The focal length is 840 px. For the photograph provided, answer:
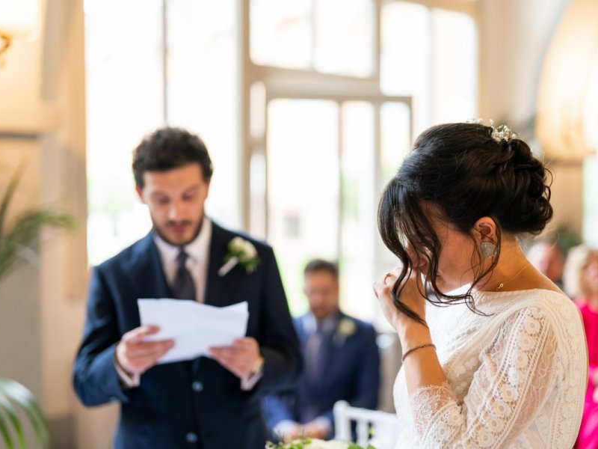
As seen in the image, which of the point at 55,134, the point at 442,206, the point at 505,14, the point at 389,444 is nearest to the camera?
the point at 442,206

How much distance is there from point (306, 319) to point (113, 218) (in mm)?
1252

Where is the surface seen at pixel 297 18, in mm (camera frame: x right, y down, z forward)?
(-8, -1445, 5860)

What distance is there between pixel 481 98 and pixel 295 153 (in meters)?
2.41

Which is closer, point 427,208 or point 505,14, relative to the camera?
point 427,208

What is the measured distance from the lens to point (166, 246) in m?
2.51

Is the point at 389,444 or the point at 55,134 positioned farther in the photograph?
the point at 55,134

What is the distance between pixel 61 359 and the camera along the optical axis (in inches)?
168

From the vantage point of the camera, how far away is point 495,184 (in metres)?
1.59

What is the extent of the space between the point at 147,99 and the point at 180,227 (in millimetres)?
2724

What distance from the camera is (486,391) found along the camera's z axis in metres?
1.57

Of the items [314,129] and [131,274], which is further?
[314,129]

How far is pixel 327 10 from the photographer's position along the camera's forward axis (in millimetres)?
6036

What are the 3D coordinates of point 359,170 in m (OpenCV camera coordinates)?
(0.46, -0.40, 6.25)

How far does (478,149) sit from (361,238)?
473cm

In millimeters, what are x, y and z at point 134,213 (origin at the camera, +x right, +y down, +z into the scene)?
(-966, -64, 4935)

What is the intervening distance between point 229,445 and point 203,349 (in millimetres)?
302

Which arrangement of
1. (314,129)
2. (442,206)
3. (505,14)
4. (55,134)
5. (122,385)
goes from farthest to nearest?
(505,14) > (314,129) > (55,134) > (122,385) > (442,206)

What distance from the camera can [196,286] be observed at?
255cm

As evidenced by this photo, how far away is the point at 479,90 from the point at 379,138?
1621mm

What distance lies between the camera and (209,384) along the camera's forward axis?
2.47 m

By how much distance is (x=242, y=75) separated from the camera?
543 cm

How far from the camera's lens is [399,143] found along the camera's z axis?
641 cm
